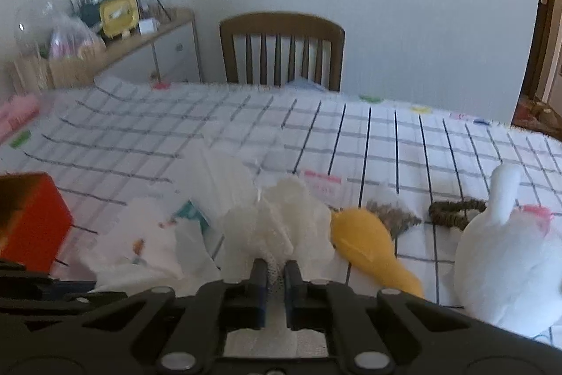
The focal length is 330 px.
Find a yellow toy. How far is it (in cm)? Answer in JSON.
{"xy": [360, 236], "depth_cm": 24.8}
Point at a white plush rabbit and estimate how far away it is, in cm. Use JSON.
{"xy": [517, 278], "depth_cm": 16.4}
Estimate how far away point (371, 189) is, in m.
0.337
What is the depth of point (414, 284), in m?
0.221
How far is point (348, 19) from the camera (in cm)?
101.1
